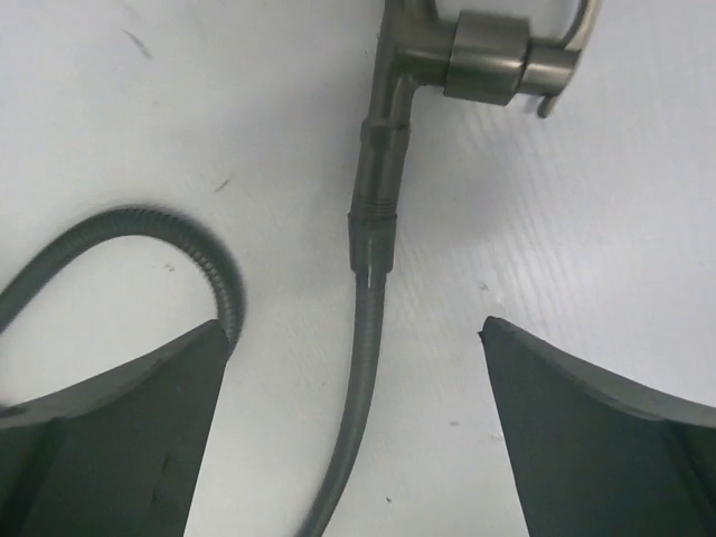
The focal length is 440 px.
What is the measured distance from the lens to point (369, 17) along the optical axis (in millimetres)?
176

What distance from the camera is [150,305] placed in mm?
248

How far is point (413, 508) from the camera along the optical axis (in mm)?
274

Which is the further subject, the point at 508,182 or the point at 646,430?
the point at 508,182

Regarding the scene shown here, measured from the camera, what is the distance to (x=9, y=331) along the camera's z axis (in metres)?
0.273

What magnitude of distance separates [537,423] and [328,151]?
0.143 m

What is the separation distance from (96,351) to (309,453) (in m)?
0.146

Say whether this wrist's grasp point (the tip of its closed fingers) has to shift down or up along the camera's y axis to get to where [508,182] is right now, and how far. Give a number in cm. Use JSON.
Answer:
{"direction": "up", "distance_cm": 5.8}

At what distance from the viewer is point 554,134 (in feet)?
0.594

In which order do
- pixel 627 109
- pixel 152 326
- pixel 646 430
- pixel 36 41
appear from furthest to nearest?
pixel 152 326
pixel 36 41
pixel 627 109
pixel 646 430

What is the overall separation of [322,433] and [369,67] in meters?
0.202

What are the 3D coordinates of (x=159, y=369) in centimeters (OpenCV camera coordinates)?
(-4.5, 2.2, 9.8)

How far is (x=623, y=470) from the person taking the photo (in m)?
0.072

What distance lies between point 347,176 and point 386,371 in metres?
0.107

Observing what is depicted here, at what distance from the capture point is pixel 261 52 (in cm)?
18.8

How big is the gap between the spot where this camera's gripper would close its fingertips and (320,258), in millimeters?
77

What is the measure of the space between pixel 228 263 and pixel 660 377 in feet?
0.731

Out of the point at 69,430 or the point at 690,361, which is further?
the point at 690,361

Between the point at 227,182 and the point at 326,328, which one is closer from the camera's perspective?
the point at 227,182

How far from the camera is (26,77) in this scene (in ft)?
0.686

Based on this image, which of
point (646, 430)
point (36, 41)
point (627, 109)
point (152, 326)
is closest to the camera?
point (646, 430)

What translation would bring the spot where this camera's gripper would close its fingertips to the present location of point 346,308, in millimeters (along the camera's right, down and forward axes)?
(-5, 0, 79)

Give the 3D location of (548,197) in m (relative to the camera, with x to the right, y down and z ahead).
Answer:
(0.083, -0.034, 0.191)

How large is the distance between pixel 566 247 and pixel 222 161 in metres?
0.166

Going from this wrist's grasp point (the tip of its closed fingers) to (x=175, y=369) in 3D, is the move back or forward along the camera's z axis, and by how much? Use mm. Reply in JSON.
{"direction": "back", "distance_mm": 42}

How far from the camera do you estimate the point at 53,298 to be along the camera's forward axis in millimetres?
258

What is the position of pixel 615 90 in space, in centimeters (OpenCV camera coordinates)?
(10.2, -7.3, 17.1)
